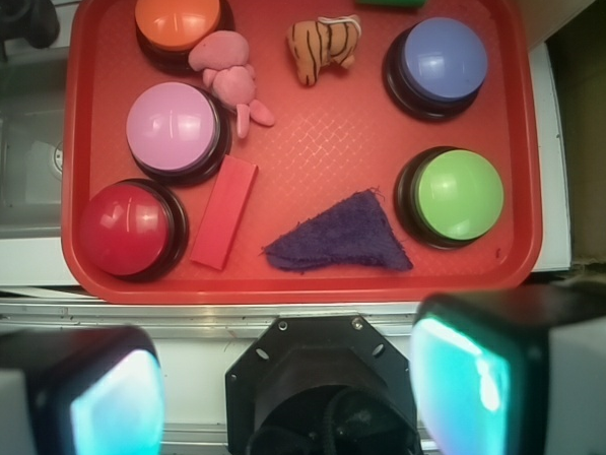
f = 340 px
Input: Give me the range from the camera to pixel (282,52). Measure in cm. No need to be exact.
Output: 29
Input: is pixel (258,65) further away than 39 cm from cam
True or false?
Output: false
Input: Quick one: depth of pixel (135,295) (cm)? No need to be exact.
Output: 27
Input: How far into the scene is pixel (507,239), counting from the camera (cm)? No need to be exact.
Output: 30
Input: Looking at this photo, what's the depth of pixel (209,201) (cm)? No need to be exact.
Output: 27
